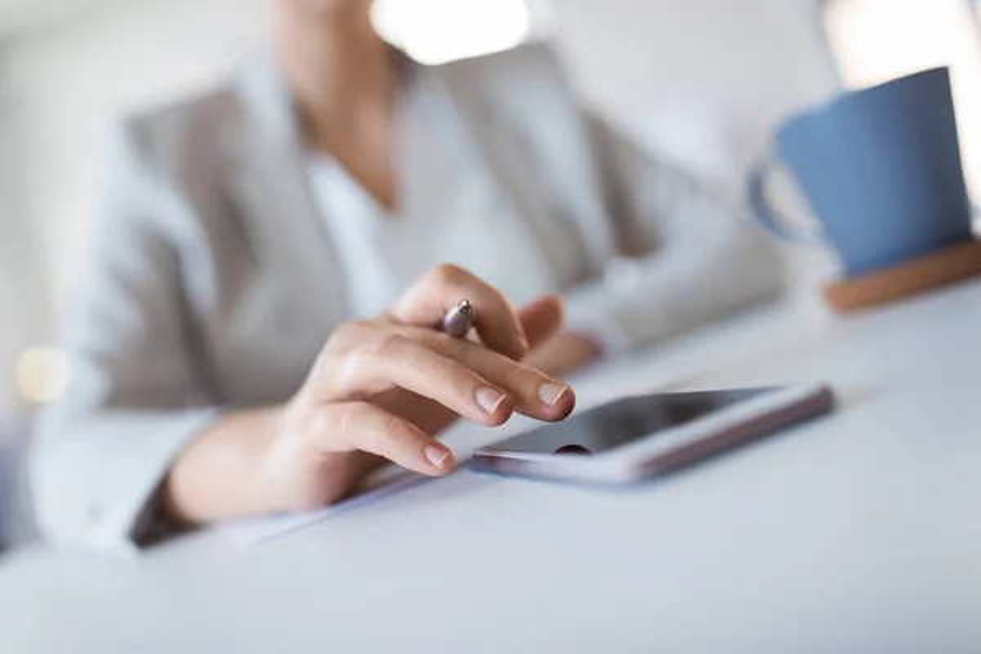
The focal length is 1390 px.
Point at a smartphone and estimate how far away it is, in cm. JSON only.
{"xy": [649, 434], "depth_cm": 53.5}
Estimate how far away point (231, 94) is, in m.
1.00
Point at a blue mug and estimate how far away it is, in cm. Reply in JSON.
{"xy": [877, 172], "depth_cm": 72.3}
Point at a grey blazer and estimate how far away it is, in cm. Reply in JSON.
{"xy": [280, 288], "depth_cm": 93.9}
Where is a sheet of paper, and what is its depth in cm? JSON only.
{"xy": [403, 478], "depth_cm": 60.3}
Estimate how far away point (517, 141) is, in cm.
111.1
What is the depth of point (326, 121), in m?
1.04
